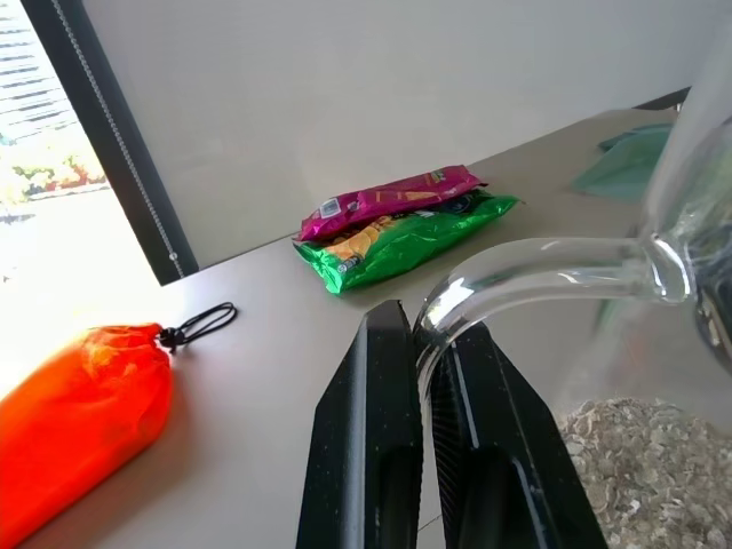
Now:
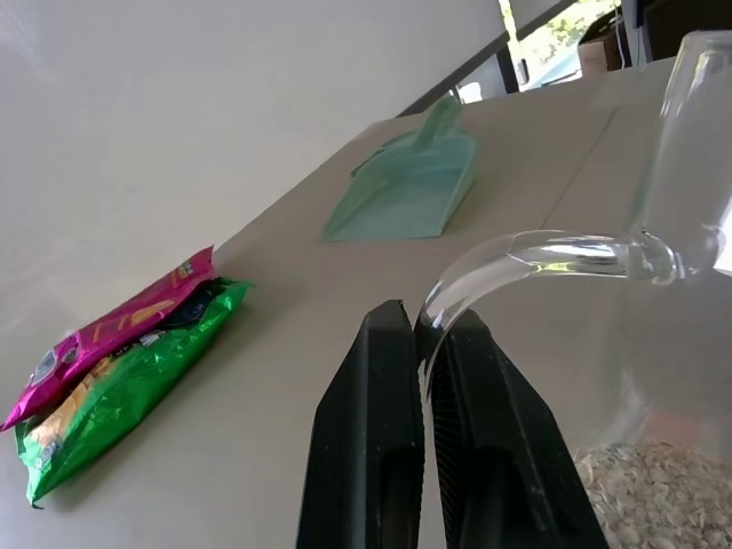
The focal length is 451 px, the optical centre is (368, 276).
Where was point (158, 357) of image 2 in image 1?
[436, 227]
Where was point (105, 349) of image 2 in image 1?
[385, 210]
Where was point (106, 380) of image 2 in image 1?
[395, 229]
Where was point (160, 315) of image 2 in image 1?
[437, 199]
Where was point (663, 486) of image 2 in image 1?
moved
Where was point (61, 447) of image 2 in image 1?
[361, 262]
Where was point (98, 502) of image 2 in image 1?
hidden
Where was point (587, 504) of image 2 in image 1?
on the gripper
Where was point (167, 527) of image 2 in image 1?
hidden
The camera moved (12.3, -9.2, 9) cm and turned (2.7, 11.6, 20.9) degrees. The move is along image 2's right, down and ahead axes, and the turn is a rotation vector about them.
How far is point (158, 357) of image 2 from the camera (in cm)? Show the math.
Match in image 1: (436, 227)
Lens distortion: small
Without the rotation = (436, 227) rotated by (-2.7, -11.6, -20.9) degrees = (328, 244)
Disparity in x = 328 - 158 = 170 px
Pixels from centre = 328 - 368 = -40 px
Depth = (focal length * move right - pixels from centre * move ahead) / disparity = (451 * 12.3 - (-40) * 9) / 170 = (5547.3 - (-360)) / 170 = 5907.3 / 170 = 34.7 cm
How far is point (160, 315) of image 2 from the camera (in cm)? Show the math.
Match in image 1: (437, 199)
Lens distortion: small
Without the rotation = (437, 199) rotated by (-2.7, -11.6, -20.9) degrees = (319, 218)
Disparity in x = 319 - 160 = 159 px
Pixels from centre = 319 - 368 = -49 px
Depth = (focal length * move right - pixels from centre * move ahead) / disparity = (451 * 12.3 - (-49) * 9) / 159 = (5547.3 - (-441)) / 159 = 5988.3 / 159 = 37.7 cm
